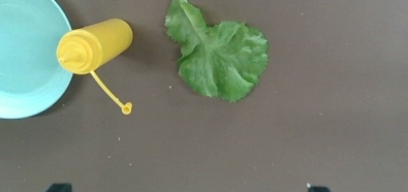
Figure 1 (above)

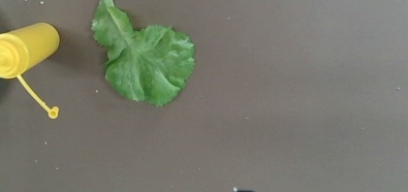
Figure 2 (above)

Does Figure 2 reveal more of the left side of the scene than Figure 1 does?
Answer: no
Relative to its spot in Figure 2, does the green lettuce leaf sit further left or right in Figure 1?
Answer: right
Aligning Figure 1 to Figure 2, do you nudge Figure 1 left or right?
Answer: left
